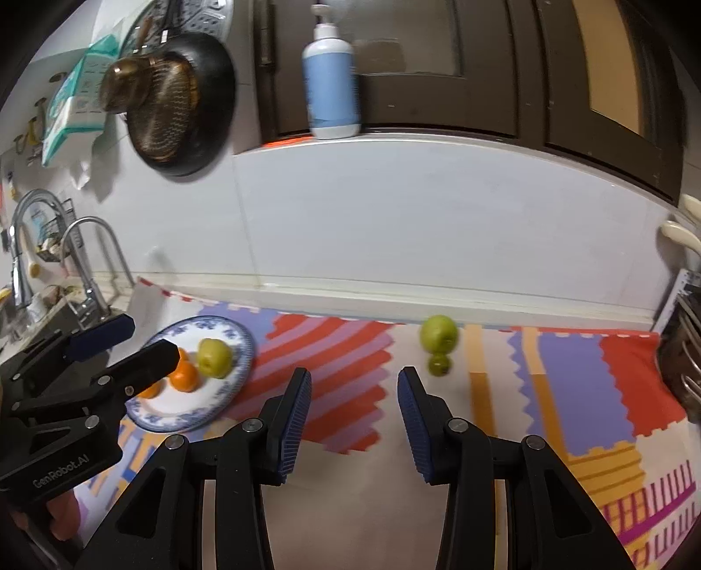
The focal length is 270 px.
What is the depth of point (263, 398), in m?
0.287
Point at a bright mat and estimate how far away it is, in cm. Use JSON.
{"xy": [342, 394], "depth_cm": 29.0}
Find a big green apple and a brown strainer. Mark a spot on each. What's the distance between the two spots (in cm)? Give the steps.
Big green apple: at (438, 333), depth ~ 30.7 cm
Brown strainer: at (161, 114), depth ~ 21.9 cm
Gap across the image ~ 44.8 cm
Depth gap = 30.7 - 21.9 = 8.8 cm
Straight-line distance = sqrt(gap across the image**2 + depth gap**2) = sqrt(44.8**2 + 8.8**2) = 45.7 cm
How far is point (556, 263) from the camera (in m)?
0.282
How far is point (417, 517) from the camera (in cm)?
17.1
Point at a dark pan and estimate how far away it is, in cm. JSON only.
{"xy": [197, 109], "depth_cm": 21.9}
